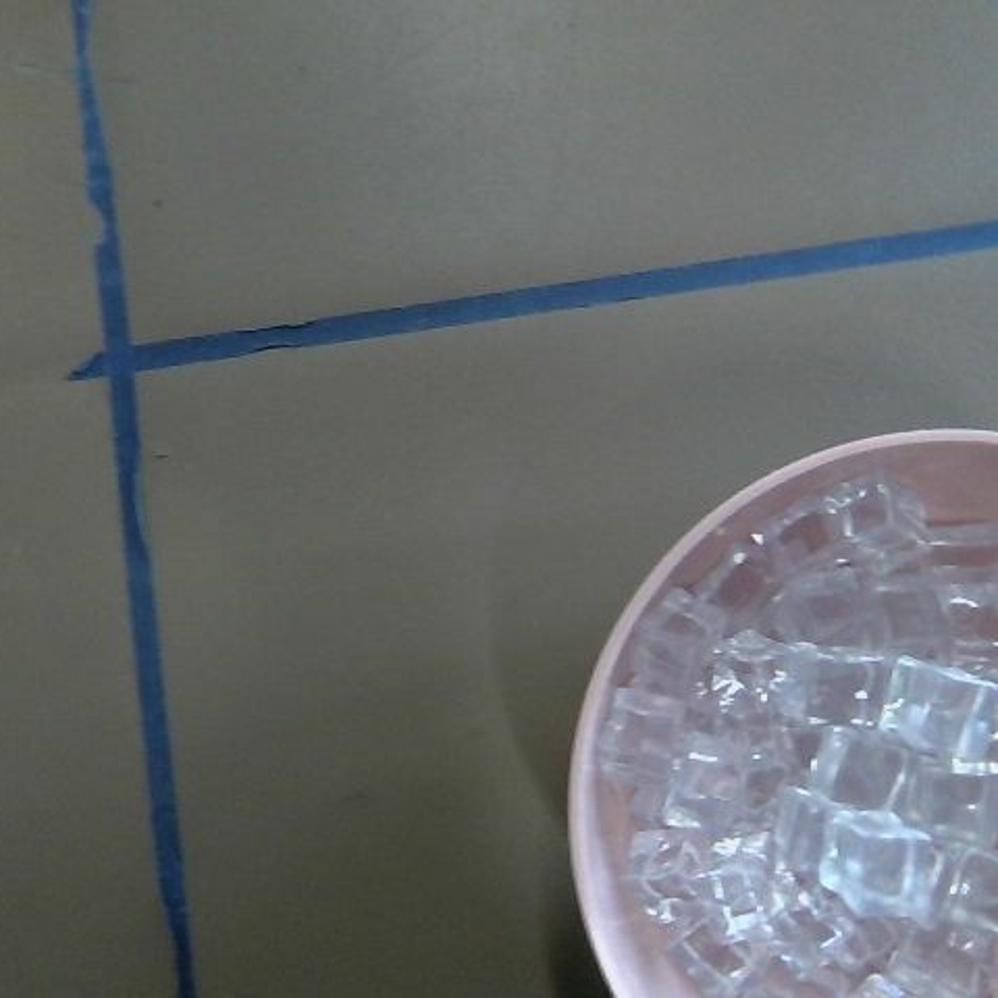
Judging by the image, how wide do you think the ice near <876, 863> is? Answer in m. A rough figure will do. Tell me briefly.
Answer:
The estimated width of the ice near <876, 863> is 0.03 m.
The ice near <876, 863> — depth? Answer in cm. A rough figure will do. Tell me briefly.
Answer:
The distance between the lens and the ice near <876, 863> is 29 cm.
